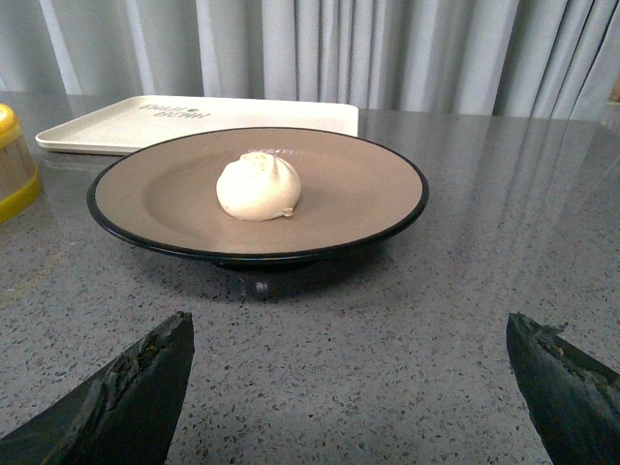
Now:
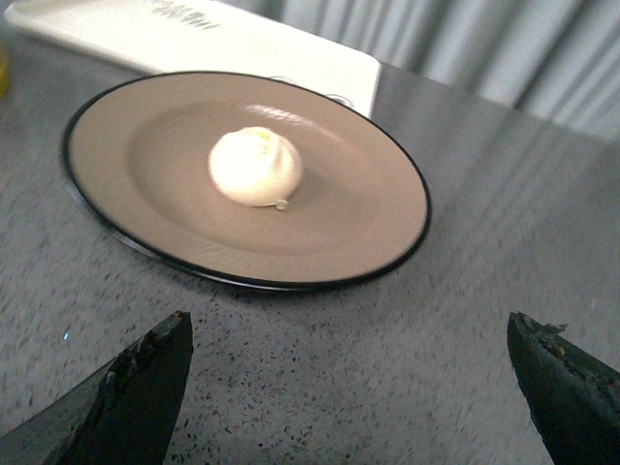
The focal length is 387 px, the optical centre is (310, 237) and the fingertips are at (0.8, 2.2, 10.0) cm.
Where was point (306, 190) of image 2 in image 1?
[309, 201]
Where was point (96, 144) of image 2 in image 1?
[116, 195]
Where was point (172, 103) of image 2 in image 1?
[178, 160]
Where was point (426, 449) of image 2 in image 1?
[485, 393]
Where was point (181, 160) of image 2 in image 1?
[192, 199]
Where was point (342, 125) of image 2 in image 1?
[332, 147]
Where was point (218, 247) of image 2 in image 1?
[235, 244]
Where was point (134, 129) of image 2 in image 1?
[147, 182]
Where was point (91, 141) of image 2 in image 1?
[112, 193]
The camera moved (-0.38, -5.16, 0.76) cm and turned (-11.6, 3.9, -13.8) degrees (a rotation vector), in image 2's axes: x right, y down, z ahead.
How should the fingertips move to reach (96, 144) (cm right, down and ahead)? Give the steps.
Same point in image 1: (116, 195)
Lens distortion: small
Corrected for the turn = (116, 195) rotated by (11.6, -3.9, 13.8) degrees = (97, 56)
Shift in y = 56 - 144 = -88 px
Pixels from centre = 56 - 237 = -181 px
Depth = (focal length · move down - pixels from centre · move ahead) / shift = (387 · (-5.16) - (-181) · 0.76) / (-88) = (-1996.92 - (-137.56)) / (-88) = -1859.36 / (-88) = 21.1 cm
Right of the camera = (x - centre x) · depth / focal length = (96 - 310) · 21.1 / 387 = -11.7 cm
Down from the camera = (y - centre y) · depth / focal length = (144 - 237) · 21.1 / 387 = -5.1 cm
From the fingertips = (right, down, depth) - fingertips = (-11.7, -5.1, 21.1) - (0.8, 2.2, 10.0) = (-12.5, -7.3, 11.1) cm
Between the fingers? no
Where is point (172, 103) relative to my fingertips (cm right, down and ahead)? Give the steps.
Same point in image 1: (178, 160)
Lens distortion: small
Corrected for the turn = (178, 160) rotated by (11.6, -3.9, 13.8) degrees = (172, 35)
Shift in y = 35 - 103 = -68 px
Pixels from centre = 35 - 237 = -202 px
Depth = (focal length · move down - pixels from centre · move ahead) / shift = (387 · (-5.16) - (-202) · 0.76) / (-68) = (-1996.92 - (-153.52)) / (-68) = -1843.4 / (-68) = 27.1 cm
Right of the camera = (x - centre x) · depth / focal length = (172 - 310) · 27.1 / 387 = -9.7 cm
Down from the camera = (y - centre y) · depth / focal length = (103 - 237) · 27.1 / 387 = -9.4 cm
From the fingertips = (right, down, depth) - fingertips = (-9.7, -9.4, 27.1) - (0.8, 2.2, 10.0) = (-10.5, -11.6, 17.1) cm
Between the fingers? no
